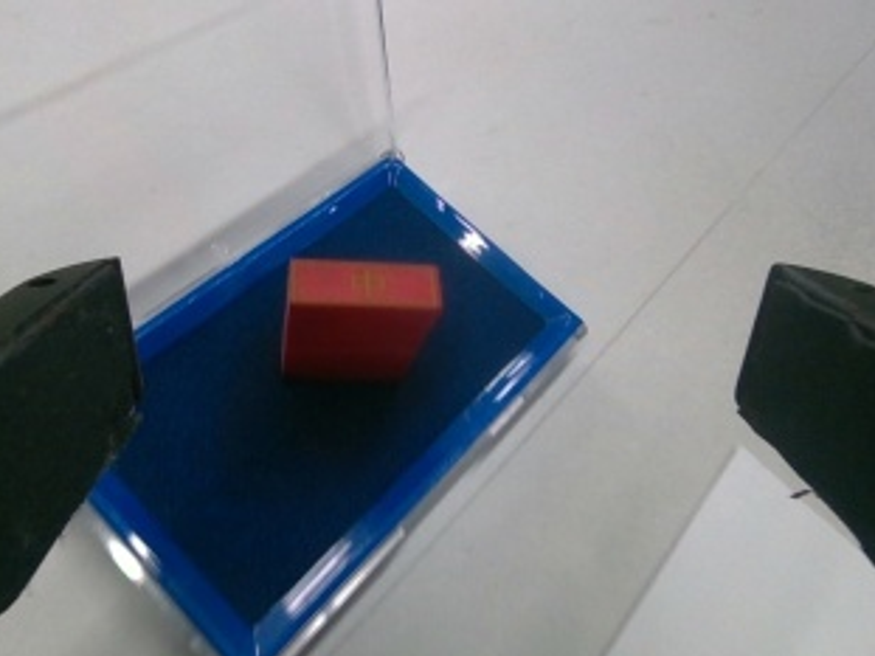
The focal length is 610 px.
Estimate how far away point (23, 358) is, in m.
0.065
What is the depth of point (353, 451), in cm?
15.5
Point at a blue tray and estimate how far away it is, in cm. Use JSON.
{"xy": [223, 620], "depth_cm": 13.2}
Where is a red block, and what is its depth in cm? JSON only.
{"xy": [361, 319], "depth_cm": 13.1}
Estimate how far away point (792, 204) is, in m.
0.256
